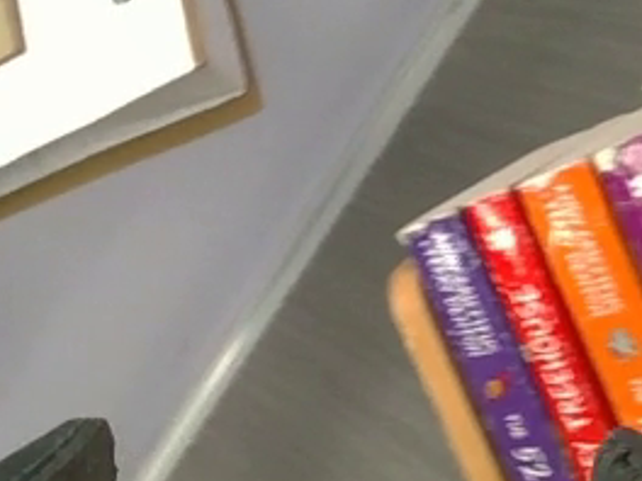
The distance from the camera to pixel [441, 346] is thirty-two centimetres.
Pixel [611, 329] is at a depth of thirty centimetres.
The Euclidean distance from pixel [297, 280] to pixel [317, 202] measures six centimetres.
